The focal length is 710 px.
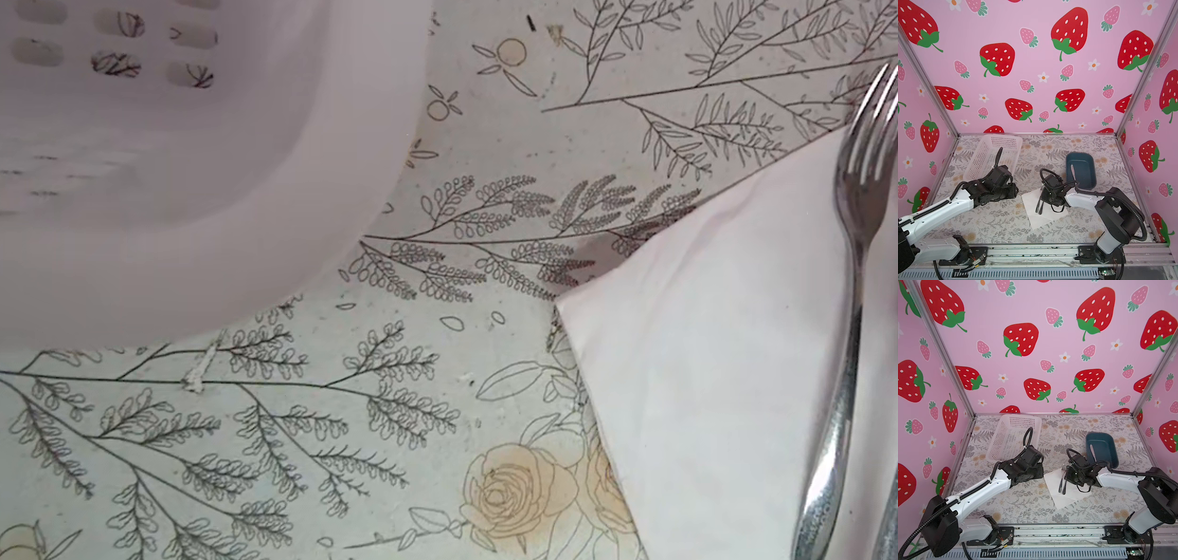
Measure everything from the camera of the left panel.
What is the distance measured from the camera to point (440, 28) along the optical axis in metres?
0.209

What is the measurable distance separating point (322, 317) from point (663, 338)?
0.322 feet

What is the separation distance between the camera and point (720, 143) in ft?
0.715

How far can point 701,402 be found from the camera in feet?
0.714

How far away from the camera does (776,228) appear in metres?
0.219

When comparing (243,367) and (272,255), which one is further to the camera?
(243,367)

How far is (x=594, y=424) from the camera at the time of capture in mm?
222

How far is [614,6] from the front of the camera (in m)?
0.213

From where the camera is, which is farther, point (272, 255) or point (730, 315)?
point (730, 315)

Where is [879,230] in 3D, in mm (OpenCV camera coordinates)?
(151, -15, 222)

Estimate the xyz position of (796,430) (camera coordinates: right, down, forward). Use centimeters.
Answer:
(11.6, 4.8, 22.3)

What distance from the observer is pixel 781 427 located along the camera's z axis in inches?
8.75

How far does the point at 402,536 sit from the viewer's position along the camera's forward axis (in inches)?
8.56

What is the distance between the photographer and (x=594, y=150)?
0.215m

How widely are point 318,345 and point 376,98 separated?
11.4 centimetres

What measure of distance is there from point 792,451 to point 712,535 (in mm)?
37

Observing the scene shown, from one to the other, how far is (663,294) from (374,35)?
13.6cm

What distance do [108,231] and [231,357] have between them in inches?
4.20

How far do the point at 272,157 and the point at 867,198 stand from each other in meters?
0.202

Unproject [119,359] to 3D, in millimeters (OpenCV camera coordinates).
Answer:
(-78, 17, 209)

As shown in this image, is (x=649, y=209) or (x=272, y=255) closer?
(x=272, y=255)
